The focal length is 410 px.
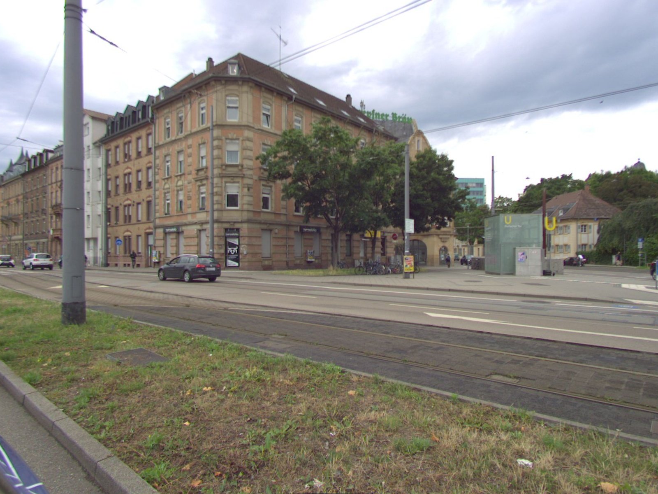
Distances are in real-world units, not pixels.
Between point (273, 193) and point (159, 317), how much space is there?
26.8m

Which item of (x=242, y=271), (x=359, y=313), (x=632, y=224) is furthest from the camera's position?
(x=632, y=224)

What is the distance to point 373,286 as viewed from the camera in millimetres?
19987

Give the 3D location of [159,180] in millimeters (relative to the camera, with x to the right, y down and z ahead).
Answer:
(-16374, -6204, 39519)

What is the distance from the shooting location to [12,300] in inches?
496

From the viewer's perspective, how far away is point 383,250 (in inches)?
1964

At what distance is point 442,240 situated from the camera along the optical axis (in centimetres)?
5816

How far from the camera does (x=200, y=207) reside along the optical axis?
1384 inches

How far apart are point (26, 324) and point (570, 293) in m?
17.0

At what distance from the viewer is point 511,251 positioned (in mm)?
28340

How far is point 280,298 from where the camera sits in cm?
1420

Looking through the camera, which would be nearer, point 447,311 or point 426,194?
point 447,311

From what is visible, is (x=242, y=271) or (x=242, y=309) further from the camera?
(x=242, y=271)

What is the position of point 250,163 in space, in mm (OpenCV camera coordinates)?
(-6519, -6713, 33802)

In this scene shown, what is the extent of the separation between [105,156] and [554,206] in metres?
75.1

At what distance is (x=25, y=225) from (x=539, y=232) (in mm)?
77245

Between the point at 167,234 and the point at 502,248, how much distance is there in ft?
95.6

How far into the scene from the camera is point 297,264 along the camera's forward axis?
38.2 m

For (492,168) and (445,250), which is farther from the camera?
(445,250)

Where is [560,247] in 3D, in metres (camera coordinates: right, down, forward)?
(39.99, 0.01, 71.05)

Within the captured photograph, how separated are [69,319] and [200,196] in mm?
28499

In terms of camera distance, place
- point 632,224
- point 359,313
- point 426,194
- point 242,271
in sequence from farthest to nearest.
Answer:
point 632,224 → point 426,194 → point 242,271 → point 359,313

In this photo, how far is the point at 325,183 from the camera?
26360 mm
